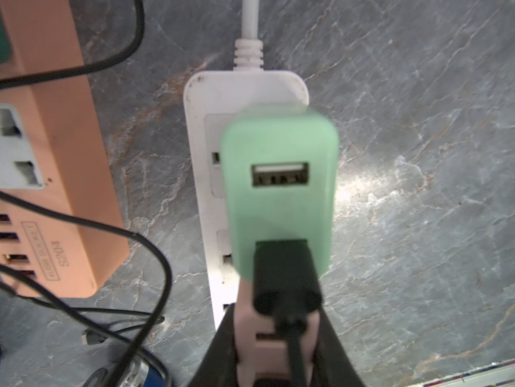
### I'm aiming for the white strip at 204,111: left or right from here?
Left

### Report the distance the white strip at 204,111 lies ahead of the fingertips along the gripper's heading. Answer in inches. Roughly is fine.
~1 in

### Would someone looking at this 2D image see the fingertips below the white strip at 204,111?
Yes

